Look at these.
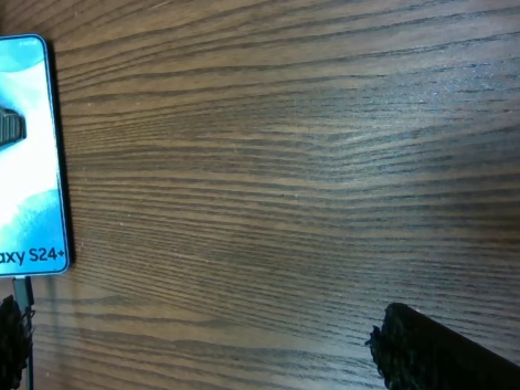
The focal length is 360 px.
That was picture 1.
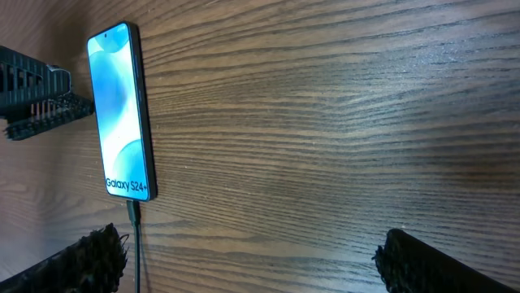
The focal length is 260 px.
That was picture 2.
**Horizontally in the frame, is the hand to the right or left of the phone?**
right

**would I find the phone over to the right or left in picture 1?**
left

